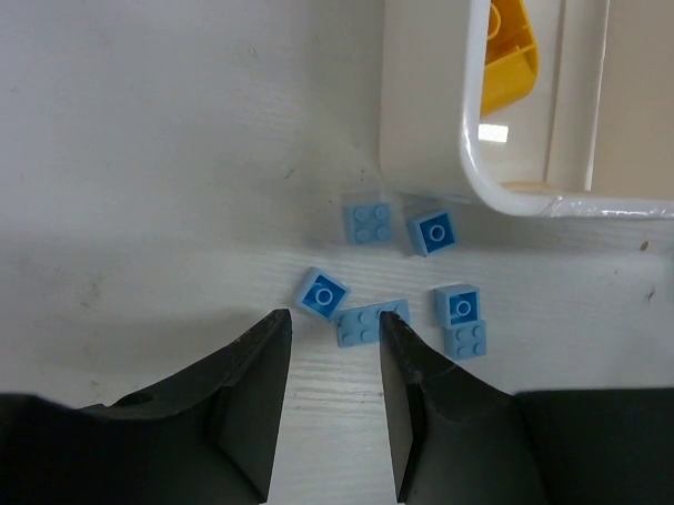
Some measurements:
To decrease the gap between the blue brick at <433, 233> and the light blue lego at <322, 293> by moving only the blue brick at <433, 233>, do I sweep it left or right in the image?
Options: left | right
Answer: left
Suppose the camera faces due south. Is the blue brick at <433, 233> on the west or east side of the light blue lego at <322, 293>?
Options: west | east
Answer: west
